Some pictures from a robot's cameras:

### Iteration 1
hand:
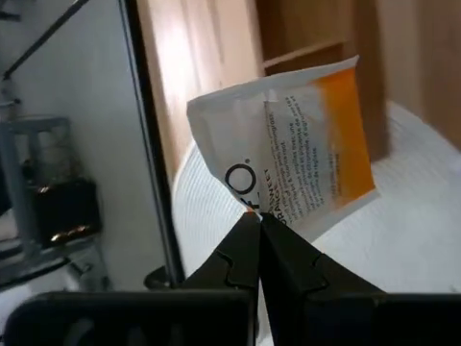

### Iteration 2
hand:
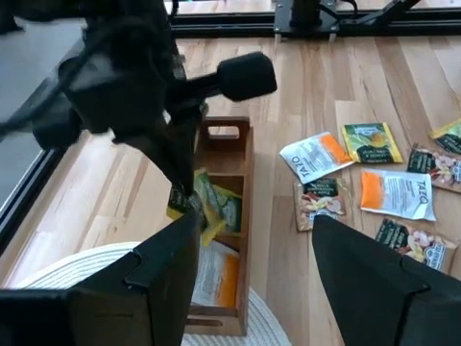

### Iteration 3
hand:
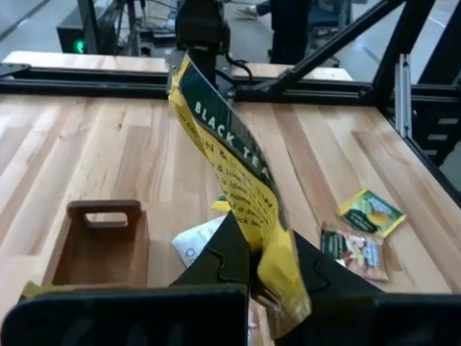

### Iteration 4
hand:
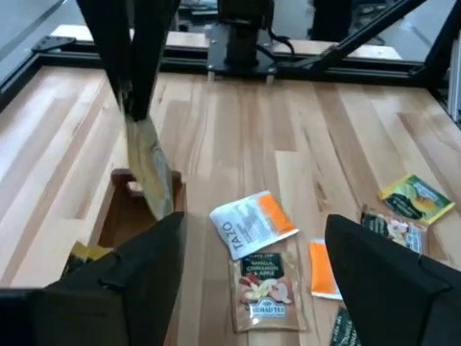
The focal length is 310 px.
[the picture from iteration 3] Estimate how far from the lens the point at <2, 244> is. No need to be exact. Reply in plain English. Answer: Its depth is about 0.3 m.
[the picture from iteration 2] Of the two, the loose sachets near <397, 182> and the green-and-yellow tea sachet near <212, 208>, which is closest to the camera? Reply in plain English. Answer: The green-and-yellow tea sachet is closer to the camera.
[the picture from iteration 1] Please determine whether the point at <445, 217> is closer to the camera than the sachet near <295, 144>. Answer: Nope.
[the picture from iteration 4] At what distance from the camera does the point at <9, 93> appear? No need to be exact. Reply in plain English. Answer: About 0.5 m from the camera.
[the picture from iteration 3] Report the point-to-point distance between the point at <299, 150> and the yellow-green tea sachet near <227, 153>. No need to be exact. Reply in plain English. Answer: Close to 0.4 m.
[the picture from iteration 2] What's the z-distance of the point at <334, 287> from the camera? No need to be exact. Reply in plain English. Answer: I'd estimate 0.1 m.
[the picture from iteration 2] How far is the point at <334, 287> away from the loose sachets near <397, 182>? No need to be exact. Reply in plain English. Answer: Around 0.3 m, point to point.
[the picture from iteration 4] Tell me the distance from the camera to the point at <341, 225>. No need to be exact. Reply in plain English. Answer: The depth is 0.1 m.
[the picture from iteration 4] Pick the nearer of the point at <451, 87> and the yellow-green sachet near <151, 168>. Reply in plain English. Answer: The yellow-green sachet near <151, 168> is in front.
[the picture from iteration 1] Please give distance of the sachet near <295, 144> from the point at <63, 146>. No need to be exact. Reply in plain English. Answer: Around 3.1 m, point to point.
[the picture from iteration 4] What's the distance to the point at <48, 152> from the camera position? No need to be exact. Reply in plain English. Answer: That's 0.4 m.
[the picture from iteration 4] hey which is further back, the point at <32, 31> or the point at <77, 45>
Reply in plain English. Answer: The point at <32, 31>, it's more distant.
